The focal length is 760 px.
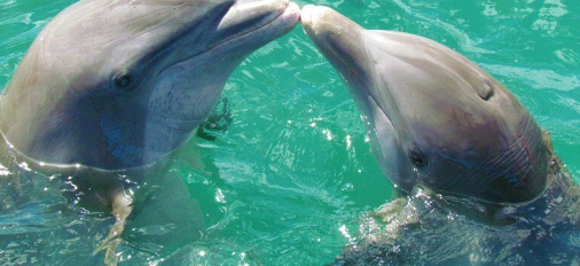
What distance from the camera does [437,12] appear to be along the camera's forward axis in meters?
9.75

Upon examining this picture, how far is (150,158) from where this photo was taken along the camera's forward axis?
6.36 meters

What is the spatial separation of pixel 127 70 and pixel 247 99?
2725mm

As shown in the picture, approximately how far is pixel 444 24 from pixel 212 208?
14.1 feet

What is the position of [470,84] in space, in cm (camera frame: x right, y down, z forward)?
(126, -34, 535)

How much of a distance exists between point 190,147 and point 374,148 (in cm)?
171

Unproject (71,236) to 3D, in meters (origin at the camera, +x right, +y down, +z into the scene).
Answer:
(-1.76, 0.84, 6.16)

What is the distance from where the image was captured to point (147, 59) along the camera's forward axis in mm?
5530

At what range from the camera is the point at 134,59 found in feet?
18.0

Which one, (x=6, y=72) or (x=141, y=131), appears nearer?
(x=141, y=131)

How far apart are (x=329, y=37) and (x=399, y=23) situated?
3.94m

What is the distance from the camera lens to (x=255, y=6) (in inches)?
223

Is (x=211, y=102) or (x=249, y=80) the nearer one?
(x=211, y=102)

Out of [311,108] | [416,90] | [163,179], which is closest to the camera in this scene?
[416,90]

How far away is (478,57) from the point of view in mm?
8991

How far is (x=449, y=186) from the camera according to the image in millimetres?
5813

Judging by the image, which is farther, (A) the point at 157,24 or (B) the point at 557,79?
(B) the point at 557,79

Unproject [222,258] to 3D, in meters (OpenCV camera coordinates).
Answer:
(-0.55, 1.03, 6.29)

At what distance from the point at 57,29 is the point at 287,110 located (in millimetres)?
2987

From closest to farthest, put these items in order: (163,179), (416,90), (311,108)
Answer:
(416,90)
(163,179)
(311,108)

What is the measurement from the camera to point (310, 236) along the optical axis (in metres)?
6.45

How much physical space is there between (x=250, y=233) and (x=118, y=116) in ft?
5.10

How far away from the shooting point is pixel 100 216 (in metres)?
6.16
